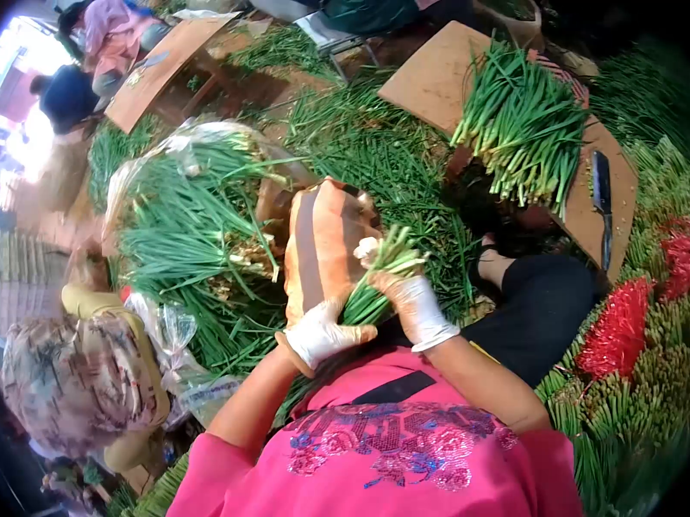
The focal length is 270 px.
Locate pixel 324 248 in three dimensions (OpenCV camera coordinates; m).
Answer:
(-0.030, -0.014, 0.397)

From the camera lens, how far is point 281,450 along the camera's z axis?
0.647 feet

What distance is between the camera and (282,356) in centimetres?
29.9

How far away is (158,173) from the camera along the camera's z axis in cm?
53.6

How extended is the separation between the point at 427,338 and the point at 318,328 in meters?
0.133

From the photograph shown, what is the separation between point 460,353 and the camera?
0.921 ft

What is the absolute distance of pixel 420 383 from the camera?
29.3 cm

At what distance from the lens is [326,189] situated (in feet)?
1.402

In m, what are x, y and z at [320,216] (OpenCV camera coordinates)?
(-0.037, -0.064, 0.401)

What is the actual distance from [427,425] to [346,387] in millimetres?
141

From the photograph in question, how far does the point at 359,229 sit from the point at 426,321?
18.6cm

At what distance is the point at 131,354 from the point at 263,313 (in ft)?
1.483

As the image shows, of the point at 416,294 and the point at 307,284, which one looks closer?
the point at 416,294

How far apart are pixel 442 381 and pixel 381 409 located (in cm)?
11.5

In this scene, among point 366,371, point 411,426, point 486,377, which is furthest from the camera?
point 366,371

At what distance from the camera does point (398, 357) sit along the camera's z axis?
34.8cm

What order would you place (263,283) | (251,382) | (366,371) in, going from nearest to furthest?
(251,382) → (366,371) → (263,283)

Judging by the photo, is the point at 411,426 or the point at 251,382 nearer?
the point at 411,426

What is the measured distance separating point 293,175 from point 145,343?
0.672 m

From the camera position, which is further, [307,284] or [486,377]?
[307,284]

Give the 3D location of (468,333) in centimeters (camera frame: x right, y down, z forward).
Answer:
(21.6, 12.9, 41.3)

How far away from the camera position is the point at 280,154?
0.513m

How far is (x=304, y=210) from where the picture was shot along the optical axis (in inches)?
16.33
